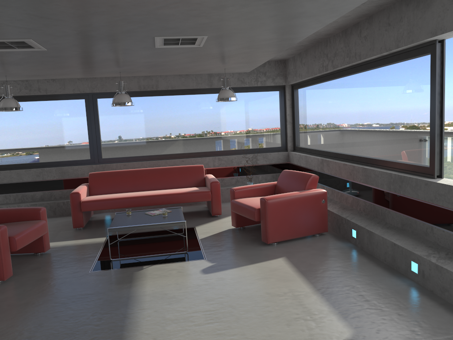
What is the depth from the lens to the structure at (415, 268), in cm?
398.0
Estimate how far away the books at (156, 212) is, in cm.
587.1
